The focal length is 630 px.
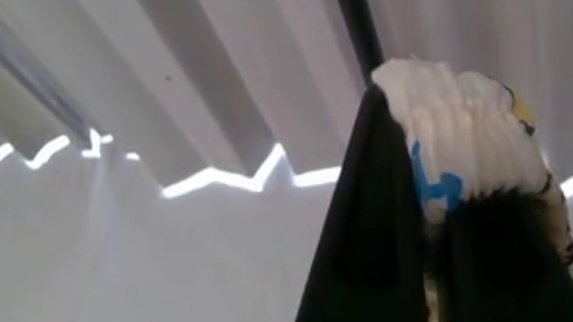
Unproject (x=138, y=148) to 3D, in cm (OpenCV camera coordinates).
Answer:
(-35.0, -3.3, 156.6)

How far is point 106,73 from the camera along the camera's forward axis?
1.365m

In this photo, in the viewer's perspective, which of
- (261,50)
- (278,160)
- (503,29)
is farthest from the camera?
(278,160)

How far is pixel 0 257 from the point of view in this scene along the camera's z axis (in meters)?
1.701

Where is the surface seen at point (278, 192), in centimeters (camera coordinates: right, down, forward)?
(-1.3, 7.4, 152.7)

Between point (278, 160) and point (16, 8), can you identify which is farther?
point (278, 160)

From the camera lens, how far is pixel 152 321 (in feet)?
4.797

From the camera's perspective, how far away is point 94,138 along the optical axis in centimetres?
179.7

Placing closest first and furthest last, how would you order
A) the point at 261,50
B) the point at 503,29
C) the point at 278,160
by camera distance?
the point at 503,29, the point at 261,50, the point at 278,160

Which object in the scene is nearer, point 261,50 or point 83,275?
point 261,50

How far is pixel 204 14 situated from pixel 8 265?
89.5cm

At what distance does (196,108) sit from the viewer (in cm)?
138.7

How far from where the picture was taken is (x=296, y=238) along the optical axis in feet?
4.752

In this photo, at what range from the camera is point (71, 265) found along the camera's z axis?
161.3 cm

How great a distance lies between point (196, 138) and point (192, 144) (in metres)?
0.035

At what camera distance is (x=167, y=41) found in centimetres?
122.5

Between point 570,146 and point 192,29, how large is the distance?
0.793 m

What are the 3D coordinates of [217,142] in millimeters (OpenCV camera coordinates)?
(-154, -45, 1480)

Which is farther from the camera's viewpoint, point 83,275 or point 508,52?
point 83,275

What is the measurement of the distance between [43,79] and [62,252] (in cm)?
43.1

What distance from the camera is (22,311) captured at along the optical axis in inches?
62.57

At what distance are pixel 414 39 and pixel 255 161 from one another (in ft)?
1.835

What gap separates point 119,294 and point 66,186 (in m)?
0.384
